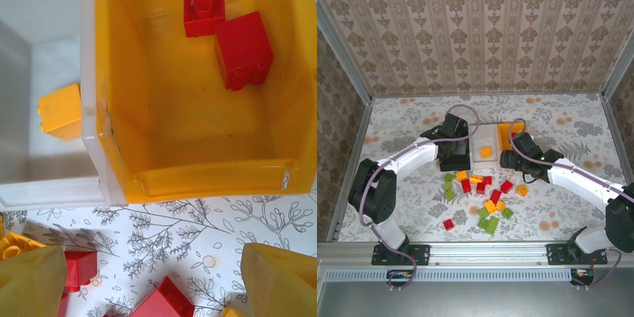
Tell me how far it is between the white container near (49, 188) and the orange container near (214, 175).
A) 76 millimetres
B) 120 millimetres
B
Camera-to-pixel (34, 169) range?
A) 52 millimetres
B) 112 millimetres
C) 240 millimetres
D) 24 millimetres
C
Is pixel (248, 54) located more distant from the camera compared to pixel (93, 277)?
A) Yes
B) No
B
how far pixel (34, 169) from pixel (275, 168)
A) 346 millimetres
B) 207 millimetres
B
